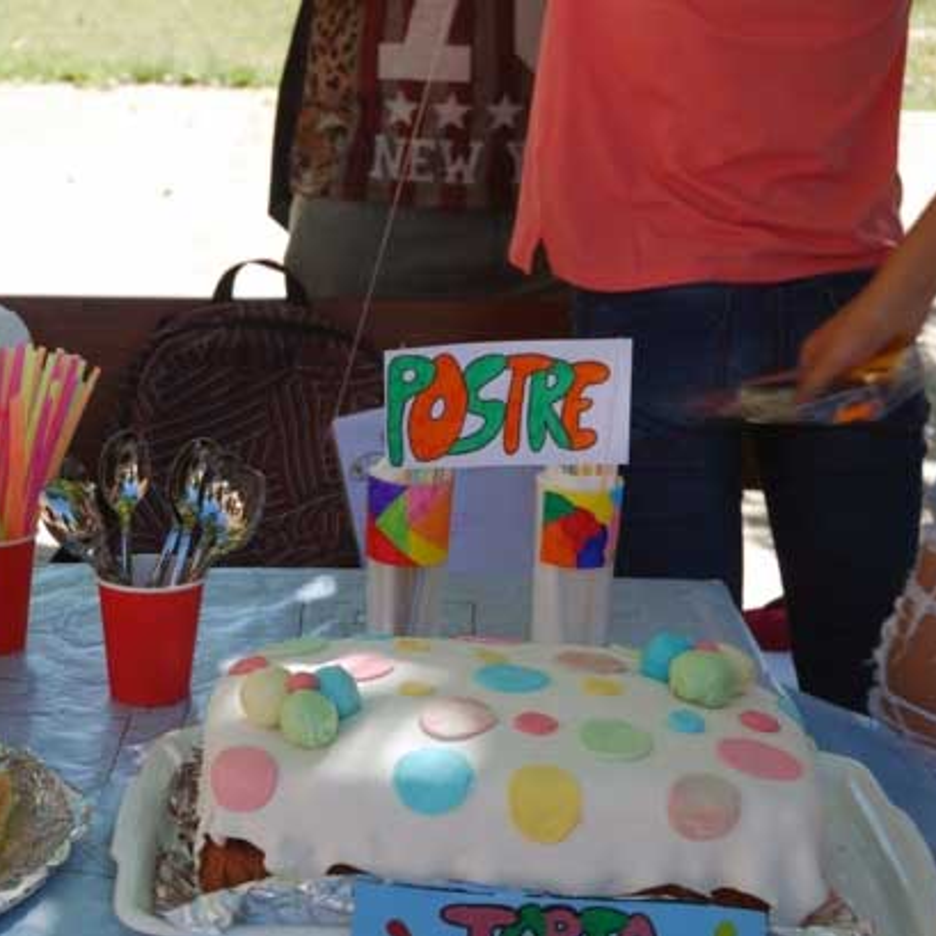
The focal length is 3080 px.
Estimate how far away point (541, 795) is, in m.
1.603
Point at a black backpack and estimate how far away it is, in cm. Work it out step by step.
Position in the image: (257, 415)
Edge pixels: (216, 287), (314, 564)
Apparent size = √((314 − 216)² + (564 − 287)²) = 294 px
Physical size ≈ 26.9 cm
Distance from the camera = focal length × physical size ÷ apparent size = 3080 × 26.9 ÷ 294 = 281.8 cm
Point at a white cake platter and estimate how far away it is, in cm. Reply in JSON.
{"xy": [847, 859], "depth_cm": 170.1}
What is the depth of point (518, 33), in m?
2.865
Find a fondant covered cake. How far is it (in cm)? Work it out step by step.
Position in the image: (511, 772)
Edge pixels: (204, 754), (813, 790)
Apparent size = √((813 − 204)² + (790 − 754)²) = 610 px
Physical size ≈ 32.1 cm
Distance from the camera = focal length × physical size ÷ apparent size = 3080 × 32.1 ÷ 610 = 162.1 cm
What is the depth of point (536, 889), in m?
1.589
